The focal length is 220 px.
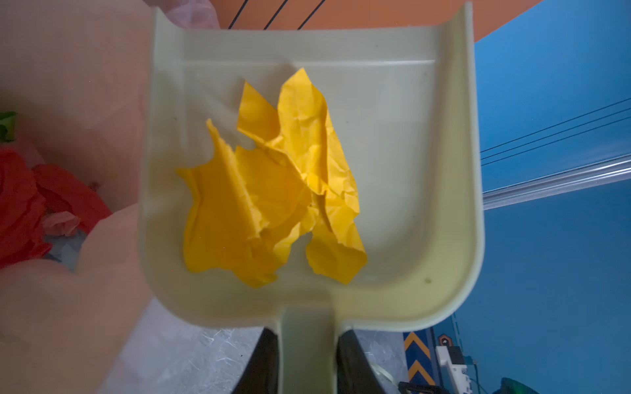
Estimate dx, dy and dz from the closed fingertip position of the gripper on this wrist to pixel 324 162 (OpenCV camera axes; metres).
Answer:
(0.008, -0.064, 0.009)

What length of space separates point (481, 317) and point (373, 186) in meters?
0.876

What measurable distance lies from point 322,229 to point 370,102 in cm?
6.4

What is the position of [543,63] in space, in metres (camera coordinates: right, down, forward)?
(0.407, -0.211, 0.383)

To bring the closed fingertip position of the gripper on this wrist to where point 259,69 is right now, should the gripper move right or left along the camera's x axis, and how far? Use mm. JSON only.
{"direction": "left", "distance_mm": 24}

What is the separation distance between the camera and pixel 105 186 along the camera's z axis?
256 mm

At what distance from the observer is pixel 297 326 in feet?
0.246

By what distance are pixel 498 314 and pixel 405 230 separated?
0.857 m

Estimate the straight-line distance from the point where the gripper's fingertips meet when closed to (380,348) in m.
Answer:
0.691

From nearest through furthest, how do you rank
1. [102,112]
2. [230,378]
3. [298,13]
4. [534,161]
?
1. [102,112]
2. [298,13]
3. [230,378]
4. [534,161]

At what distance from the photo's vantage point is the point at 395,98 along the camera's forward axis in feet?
0.360

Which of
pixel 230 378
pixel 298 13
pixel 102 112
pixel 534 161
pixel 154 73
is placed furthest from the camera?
pixel 534 161

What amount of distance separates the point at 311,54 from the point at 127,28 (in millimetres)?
116

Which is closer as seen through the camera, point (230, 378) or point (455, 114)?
point (455, 114)

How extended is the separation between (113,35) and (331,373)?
0.204 m

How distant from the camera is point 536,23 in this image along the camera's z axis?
331 mm

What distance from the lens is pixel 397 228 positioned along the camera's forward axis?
107mm

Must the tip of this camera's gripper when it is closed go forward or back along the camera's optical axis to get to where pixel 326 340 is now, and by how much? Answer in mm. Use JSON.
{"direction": "back", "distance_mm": 21}

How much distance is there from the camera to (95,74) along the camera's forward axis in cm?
15.7

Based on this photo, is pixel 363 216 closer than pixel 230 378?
Yes

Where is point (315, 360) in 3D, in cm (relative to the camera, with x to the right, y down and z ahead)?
(0.2, 5.1, 7.2)

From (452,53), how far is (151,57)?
5.39 inches

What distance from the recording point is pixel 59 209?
226 mm

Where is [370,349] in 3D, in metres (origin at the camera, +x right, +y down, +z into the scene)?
(0.171, 0.402, 0.606)

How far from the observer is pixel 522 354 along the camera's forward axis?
623mm

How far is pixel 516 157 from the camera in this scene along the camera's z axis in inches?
23.83

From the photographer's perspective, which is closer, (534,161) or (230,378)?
(230,378)
